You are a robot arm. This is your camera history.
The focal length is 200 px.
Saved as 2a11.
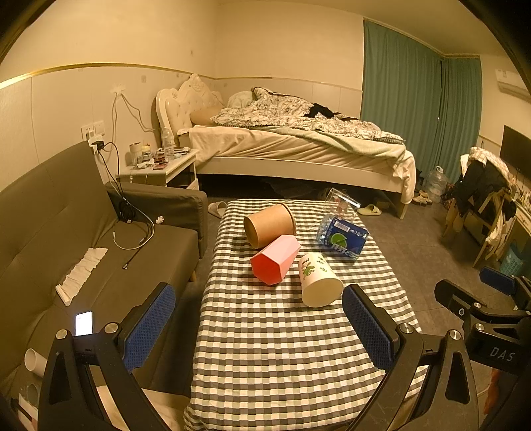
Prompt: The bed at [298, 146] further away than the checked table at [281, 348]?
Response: yes

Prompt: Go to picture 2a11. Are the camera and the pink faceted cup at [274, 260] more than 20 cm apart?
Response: yes

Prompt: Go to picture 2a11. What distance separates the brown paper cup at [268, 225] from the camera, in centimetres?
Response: 41.1 cm

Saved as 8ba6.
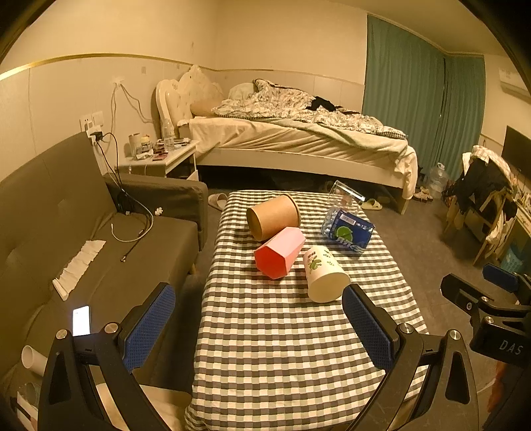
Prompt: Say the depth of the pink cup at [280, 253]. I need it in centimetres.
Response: 32.4 cm

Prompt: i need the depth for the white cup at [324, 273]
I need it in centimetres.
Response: 28.5 cm

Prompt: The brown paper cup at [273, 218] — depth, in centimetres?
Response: 39.6 cm

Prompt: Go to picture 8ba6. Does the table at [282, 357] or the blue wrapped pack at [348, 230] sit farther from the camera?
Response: the blue wrapped pack

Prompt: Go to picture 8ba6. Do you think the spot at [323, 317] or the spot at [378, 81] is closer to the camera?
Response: the spot at [323, 317]

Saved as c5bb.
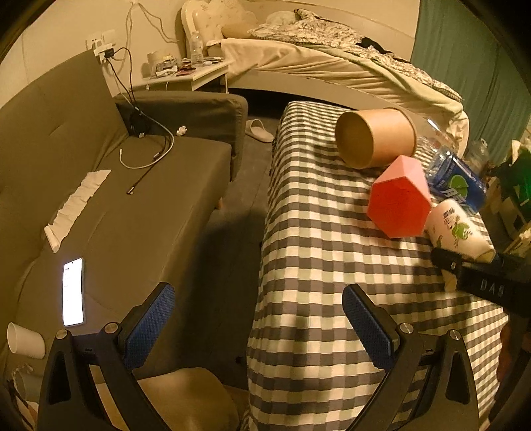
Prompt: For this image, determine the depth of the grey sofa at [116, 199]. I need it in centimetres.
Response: 46.1 cm

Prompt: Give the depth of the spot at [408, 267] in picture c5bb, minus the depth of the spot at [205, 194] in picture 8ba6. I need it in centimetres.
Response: -66.7 cm

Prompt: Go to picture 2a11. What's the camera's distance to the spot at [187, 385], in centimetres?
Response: 54.2 cm

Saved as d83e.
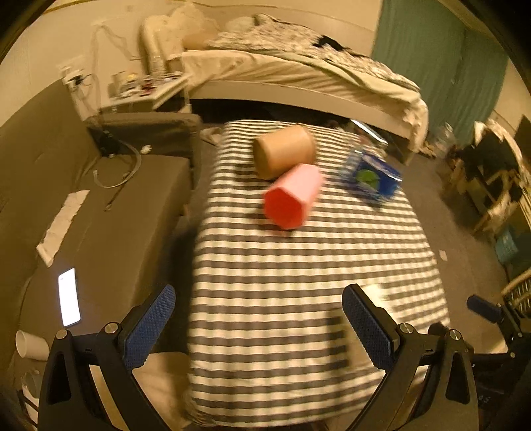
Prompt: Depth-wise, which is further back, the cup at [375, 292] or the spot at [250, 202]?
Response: the spot at [250, 202]

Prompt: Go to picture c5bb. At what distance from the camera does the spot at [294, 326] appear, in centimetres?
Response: 13.0 cm

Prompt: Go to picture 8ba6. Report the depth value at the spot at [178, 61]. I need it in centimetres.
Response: 130.2 cm

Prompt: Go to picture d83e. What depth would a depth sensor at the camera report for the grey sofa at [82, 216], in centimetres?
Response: 49.9 cm

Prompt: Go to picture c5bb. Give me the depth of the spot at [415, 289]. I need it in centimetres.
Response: 14.5 cm

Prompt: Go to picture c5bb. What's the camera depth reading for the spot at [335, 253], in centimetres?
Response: 16.5 cm

